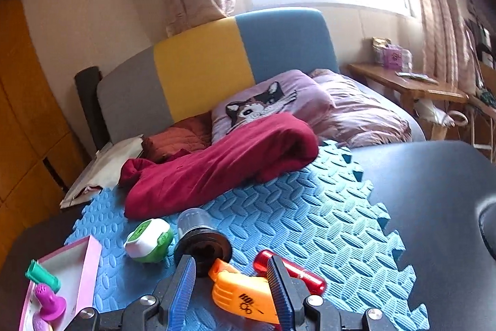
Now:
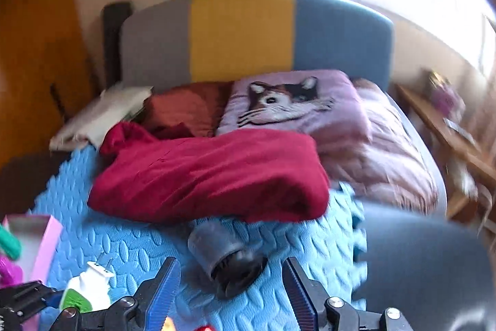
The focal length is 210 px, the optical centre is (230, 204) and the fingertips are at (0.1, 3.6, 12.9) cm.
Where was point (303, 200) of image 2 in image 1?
[297, 141]
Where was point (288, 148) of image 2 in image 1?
[275, 120]
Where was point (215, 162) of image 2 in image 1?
[224, 149]
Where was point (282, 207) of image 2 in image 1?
[286, 152]
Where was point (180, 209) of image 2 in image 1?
[208, 189]
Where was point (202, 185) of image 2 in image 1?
[221, 163]
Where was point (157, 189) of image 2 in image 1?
[184, 182]
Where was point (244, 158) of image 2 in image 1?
[245, 138]
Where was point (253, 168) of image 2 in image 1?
[255, 138]
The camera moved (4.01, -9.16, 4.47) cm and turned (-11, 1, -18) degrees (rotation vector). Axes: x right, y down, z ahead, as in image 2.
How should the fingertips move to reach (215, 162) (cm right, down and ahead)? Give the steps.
Match in image 1: (224, 149)
Lens distortion: small
With the camera's turn undone = (224, 149) rotated by (11, -1, 18) degrees = (245, 104)
Disparity in y = 104 − 162 = -58 px
Pixels from centre = 104 − 204 = -100 px
Depth = (focal length × move down − pixels from centre × move ahead) ÷ disparity = (210 × (-9.16) − (-100) × 4.47) ÷ (-58) = (-1923.6 − (-447)) ÷ (-58) = -1476.6 ÷ (-58) = 25.5 cm
Right of the camera = (x − centre x) × depth ÷ focal length = (215 − 230) × 25.5 ÷ 210 = -1.8 cm
Down from the camera = (y − centre y) × depth ÷ focal length = (162 − 204) × 25.5 ÷ 210 = -5.1 cm
Offset = (right, down, depth) − fingertips = (-1.8, -5.1, 25.5) − (0.1, 3.6, 12.9) = (-1.9, -8.7, 12.6) cm
Would closing now pinch that exact spot? no
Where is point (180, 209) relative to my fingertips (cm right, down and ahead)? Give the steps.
Match in image 1: (208, 189)
Lens distortion: small
With the camera's turn undone = (208, 189) rotated by (11, -1, 18) degrees = (216, 141)
Disparity in y = 141 − 209 = -68 px
Pixels from centre = 141 − 204 = -63 px
Depth = (focal length × move down − pixels from centre × move ahead) ÷ disparity = (210 × (-9.16) − (-63) × 4.47) ÷ (-68) = (-1923.6 − (-281.61)) ÷ (-68) = -1641.99 ÷ (-68) = 24.1 cm
Right of the camera ≈ -5.9 cm
Down from the camera ≈ 0.6 cm
Offset = (right, down, depth) − fingertips = (-5.9, 0.6, 24.1) − (0.1, 3.6, 12.9) = (-6.0, -3.0, 11.2) cm
Would closing now pinch that exact spot? no
